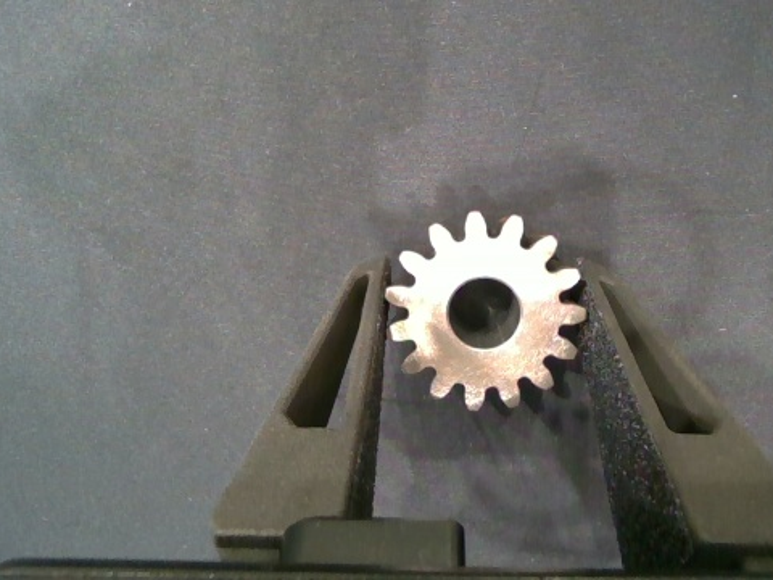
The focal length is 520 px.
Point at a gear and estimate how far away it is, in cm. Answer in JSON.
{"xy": [488, 313], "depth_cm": 13.3}
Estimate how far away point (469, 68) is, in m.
0.128
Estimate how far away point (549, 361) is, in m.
0.137
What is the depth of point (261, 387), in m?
0.140
